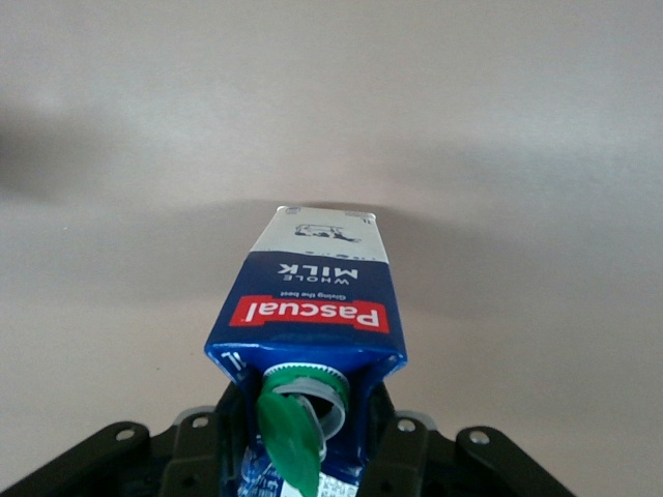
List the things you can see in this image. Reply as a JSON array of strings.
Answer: ["milk carton", "green cap", "black gripper fingers", "pale surface"]
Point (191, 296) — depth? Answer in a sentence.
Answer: The distance from the camera to point (191, 296) is 0.379 m.
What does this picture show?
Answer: A black gripper is holding an open blue and white carton of Pascual whole milk, with its green cap flipped open, over a plain pale surface.
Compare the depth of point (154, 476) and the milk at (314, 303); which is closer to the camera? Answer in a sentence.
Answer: Of the milk at (314, 303) and point (154, 476), the one nearer the lens is point (154, 476).
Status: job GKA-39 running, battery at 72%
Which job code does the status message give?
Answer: GKA-39
